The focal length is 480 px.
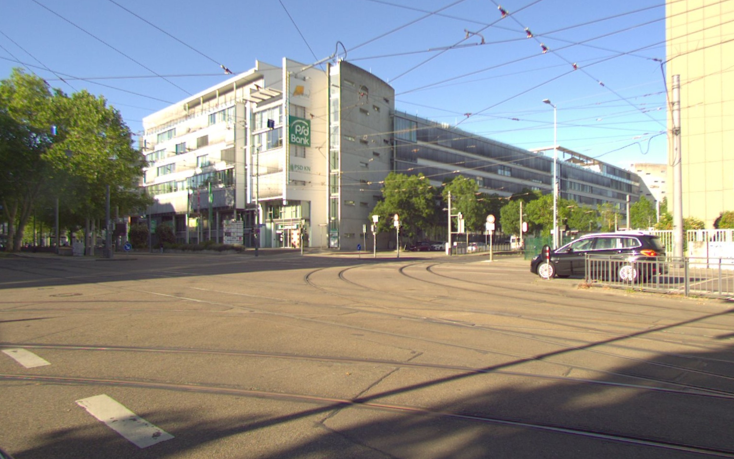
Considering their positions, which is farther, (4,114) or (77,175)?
(4,114)

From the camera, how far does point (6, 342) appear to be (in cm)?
806

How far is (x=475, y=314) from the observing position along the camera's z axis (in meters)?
10.2

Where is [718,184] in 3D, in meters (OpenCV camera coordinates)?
(28.35, -3.53, 37.29)

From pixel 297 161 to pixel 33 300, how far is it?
51456 mm

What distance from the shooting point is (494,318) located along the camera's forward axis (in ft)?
31.5

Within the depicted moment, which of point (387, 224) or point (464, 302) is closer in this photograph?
point (464, 302)

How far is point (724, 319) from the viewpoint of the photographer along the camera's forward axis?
8.86 metres

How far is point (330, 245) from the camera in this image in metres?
64.5

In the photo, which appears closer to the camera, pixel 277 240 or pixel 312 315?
pixel 312 315

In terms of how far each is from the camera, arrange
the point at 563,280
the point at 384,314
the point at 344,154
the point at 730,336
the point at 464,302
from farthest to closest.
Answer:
the point at 344,154, the point at 563,280, the point at 464,302, the point at 384,314, the point at 730,336

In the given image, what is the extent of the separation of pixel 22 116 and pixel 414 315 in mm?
66538

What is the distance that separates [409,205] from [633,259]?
51.6 metres

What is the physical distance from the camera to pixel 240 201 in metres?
75.3

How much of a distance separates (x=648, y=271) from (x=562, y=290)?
2.46 metres

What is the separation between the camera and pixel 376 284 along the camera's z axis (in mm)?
17749

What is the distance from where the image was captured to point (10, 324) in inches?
397

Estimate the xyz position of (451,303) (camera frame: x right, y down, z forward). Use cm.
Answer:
(213, 181, 1194)

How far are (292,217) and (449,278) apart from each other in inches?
1951

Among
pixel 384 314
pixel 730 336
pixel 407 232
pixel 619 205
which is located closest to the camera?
pixel 730 336

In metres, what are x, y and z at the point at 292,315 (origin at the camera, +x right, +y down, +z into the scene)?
(-1.59, 1.81, 10.36)

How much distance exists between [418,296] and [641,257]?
6.03m

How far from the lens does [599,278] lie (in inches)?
569
